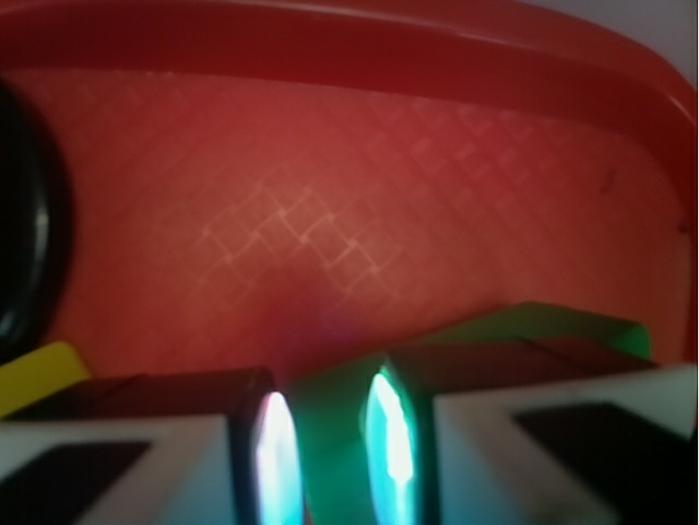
depth to the surface at (134, 83) (mm) ... 81
distance camera to the surface at (469, 49) (mm) ... 78
depth reading for the surface at (342, 264) (mm) ... 86
line length the surface at (523, 131) to the surface at (472, 117) (mm) ... 14
estimated depth of the surface at (226, 79) (mm) ... 84
the surface at (226, 79) / the surface at (81, 183) distance (mm) ... 42
the surface at (472, 117) z-depth (mm) ... 89
